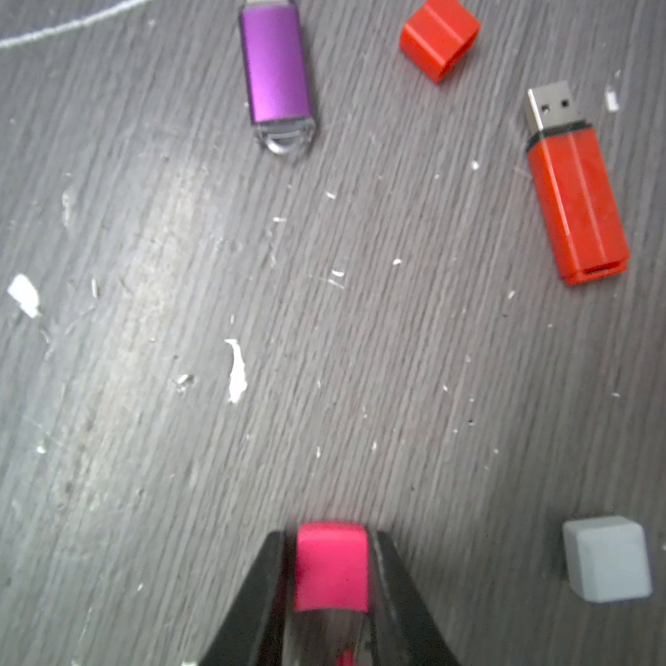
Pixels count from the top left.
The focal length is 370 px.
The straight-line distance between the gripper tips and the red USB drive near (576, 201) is 107 mm.
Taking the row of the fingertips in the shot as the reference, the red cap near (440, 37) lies above it.
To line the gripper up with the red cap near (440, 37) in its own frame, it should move 28 mm to the right and 111 mm up.
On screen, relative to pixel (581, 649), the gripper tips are higher.
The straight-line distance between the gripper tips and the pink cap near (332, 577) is 8 mm.
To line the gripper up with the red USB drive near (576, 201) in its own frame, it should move 65 mm to the right and 73 mm up.
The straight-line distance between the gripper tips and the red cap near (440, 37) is 132 mm.
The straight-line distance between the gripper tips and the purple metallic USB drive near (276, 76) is 118 mm.
